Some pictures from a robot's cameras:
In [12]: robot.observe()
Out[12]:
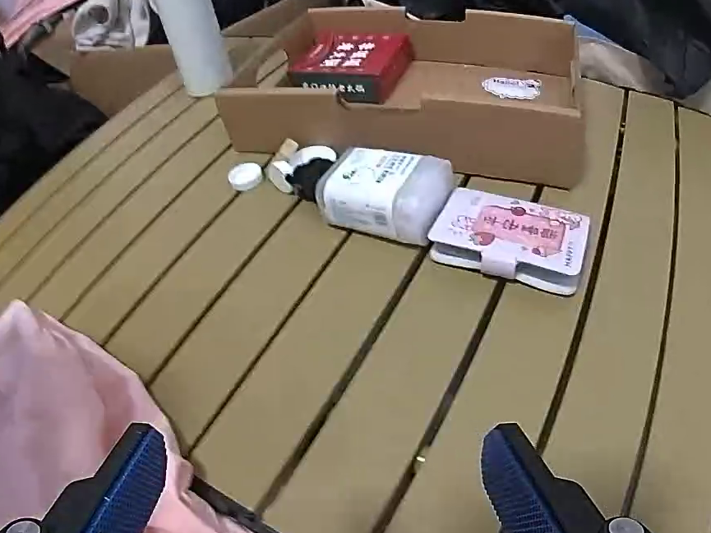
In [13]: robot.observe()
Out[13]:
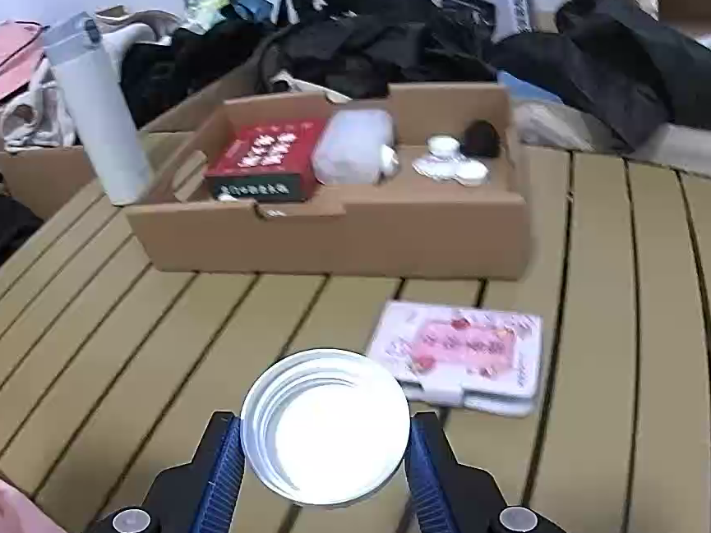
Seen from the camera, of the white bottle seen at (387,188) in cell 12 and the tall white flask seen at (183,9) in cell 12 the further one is the tall white flask.
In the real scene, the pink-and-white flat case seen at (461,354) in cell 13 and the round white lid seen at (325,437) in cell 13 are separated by 19.0cm, point to point.
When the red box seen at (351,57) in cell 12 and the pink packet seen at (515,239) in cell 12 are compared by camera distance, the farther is the red box.
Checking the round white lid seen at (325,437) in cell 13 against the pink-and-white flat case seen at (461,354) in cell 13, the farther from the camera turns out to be the pink-and-white flat case.
